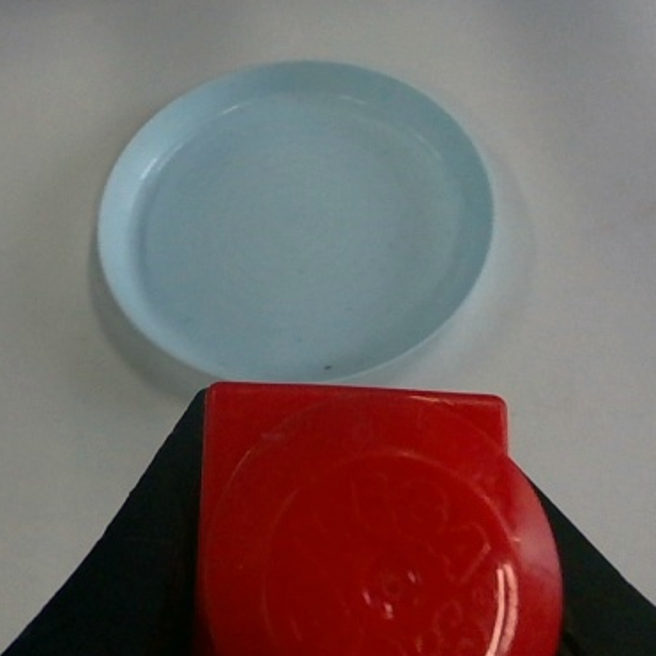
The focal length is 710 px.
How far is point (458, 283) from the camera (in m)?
0.310
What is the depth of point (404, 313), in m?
0.308
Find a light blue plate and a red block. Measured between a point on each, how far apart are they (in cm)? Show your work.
Light blue plate: at (133, 198), depth ≈ 35.3 cm
Red block: at (361, 524), depth ≈ 6.1 cm
Offset in the image plane ≈ 9.0 cm
Depth offset = 35.3 - 6.1 = 29.2 cm
Straight-line distance = √(offset in the image plane² + depth offset²) = √(9.0² + 29.2²) = 30.6 cm
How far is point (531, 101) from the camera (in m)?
0.373
